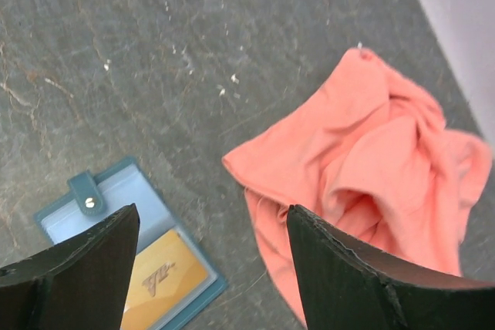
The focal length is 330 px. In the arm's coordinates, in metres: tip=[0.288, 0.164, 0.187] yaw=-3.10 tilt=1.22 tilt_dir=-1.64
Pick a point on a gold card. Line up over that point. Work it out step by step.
Gold card: pixel (168, 273)
Where the gripper would land: (163, 248)
Error right in the picture ≈ 0.005 m
Error up in the picture ≈ -0.021 m
Picture right, in the arm's axes = (cos(yaw), sin(yaw)) = (cos(-3.10), sin(-3.10)) = (-0.999, -0.042)
Picture up, in the arm's axes = (-sin(yaw), cos(yaw)) = (0.042, -0.999)
Move = error right × picture right + error up × picture up = 0.005 × (-0.999, -0.042) + (-0.021) × (0.042, -0.999) = (-0.006, 0.021) m
Goal = tip + move = (0.288, 0.164) + (-0.006, 0.021) = (0.282, 0.185) m
Distance to move = √((-0.006)² + 0.021²) = 0.022 m
Lined up before moving (within 0.02 m)? 0.022 ≥ 0.02, so no
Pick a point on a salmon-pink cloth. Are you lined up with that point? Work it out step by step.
Salmon-pink cloth: pixel (361, 159)
Where the gripper would land: (163, 248)
Error right in the picture ≈ 0.184 m
Error up in the picture ≈ 0.086 m
Picture right, in the arm's axes = (cos(yaw), sin(yaw)) = (cos(-3.10), sin(-3.10)) = (-0.999, -0.042)
Picture up, in the arm's axes = (-sin(yaw), cos(yaw)) = (0.042, -0.999)
Move = error right × picture right + error up × picture up = 0.184 × (-0.999, -0.042) + 0.086 × (0.042, -0.999) = (-0.180, -0.094) m
Goal = tip + move = (0.288, 0.164) + (-0.180, -0.094) = (0.108, 0.070) m
Distance to move = √((-0.180)² + (-0.094)²) = 0.203 m
Lined up (within 0.02 m)? 0.203 ≥ 0.02, so no
